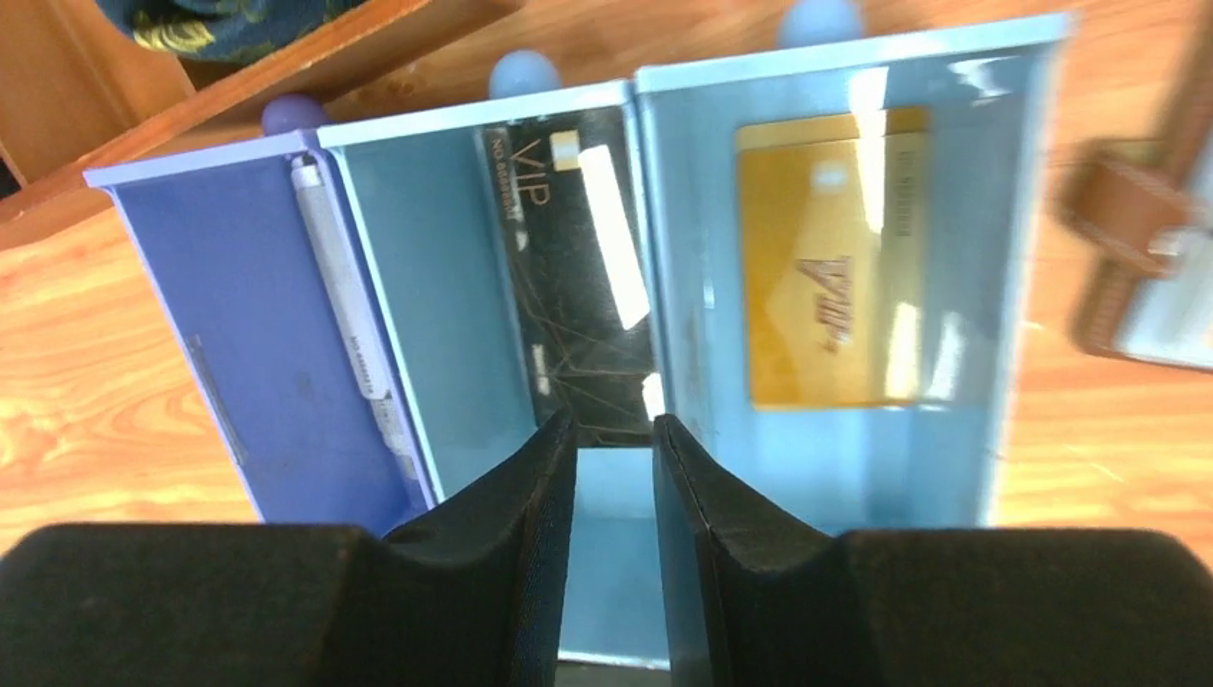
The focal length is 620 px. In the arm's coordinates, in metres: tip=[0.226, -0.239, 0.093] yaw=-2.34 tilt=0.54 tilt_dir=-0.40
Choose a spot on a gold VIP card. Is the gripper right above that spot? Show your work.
Gold VIP card: pixel (831, 171)
Going straight down, the gripper lands at: (656, 342)
Gap right in the picture ≈ 0.048 m
Gap up in the picture ≈ 0.055 m
Picture right, in the arm's axes = (cos(yaw), sin(yaw)) = (cos(-2.34), sin(-2.34)) = (-0.696, -0.718)
Picture up, in the arm's axes = (-sin(yaw), cos(yaw)) = (0.718, -0.696)
Move = gap right × picture right + gap up × picture up = 0.048 × (-0.696, -0.718) + 0.055 × (0.718, -0.696) = (0.006, -0.073) m
Target = tip + move = (0.226, -0.239) + (0.006, -0.073) = (0.232, -0.312) m
Distance to move = √(0.006² + (-0.073)²) = 0.073 m
Lined up (within 0.02 m)? 0.073 ≥ 0.02, so no
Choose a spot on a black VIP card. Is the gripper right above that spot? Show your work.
Black VIP card: pixel (554, 156)
Going straight down, the gripper lands at: (656, 342)
Gap right in the picture ≈ -0.034 m
Gap up in the picture ≈ 0.058 m
Picture right, in the arm's axes = (cos(yaw), sin(yaw)) = (cos(-2.34), sin(-2.34)) = (-0.696, -0.718)
Picture up, in the arm's axes = (-sin(yaw), cos(yaw)) = (0.718, -0.696)
Move = gap right × picture right + gap up × picture up = -0.034 × (-0.696, -0.718) + 0.058 × (0.718, -0.696) = (0.065, -0.016) m
Target = tip + move = (0.226, -0.239) + (0.065, -0.016) = (0.291, -0.255) m
Distance to move = √(0.065² + (-0.016)²) = 0.067 m
Lined up (within 0.02 m)? 0.067 ≥ 0.02, so no
